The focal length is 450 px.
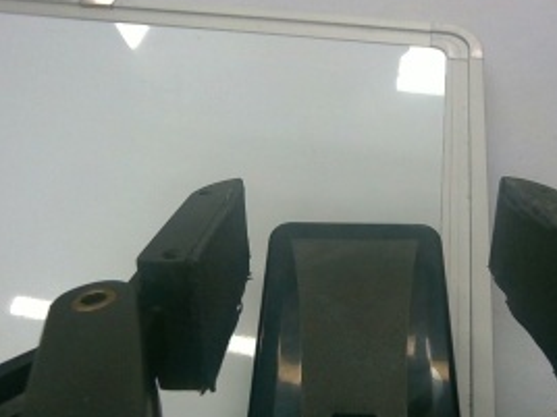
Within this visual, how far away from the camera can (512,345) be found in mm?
140

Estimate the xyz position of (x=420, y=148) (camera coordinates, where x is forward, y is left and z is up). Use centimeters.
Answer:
(18.5, -6.0, 2.6)

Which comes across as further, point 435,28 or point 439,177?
point 435,28

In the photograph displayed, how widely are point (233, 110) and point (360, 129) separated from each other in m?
0.058

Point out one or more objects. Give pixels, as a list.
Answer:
- black eraser (356, 349)

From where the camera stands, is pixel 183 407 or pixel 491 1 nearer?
pixel 183 407

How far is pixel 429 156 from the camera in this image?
7.19 inches

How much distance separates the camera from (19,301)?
16.8 centimetres

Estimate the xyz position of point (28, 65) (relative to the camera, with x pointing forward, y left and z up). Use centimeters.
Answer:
(23.7, 12.0, 7.0)

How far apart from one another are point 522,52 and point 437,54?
0.049 meters

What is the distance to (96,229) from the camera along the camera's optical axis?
181 mm

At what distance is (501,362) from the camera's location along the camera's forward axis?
0.451 ft

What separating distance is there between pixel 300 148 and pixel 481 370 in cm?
11.0

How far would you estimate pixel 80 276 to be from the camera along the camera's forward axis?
171mm

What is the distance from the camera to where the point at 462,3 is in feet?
0.814

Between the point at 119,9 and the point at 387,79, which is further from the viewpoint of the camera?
the point at 119,9

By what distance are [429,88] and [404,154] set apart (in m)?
0.041

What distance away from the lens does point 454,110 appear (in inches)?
7.61
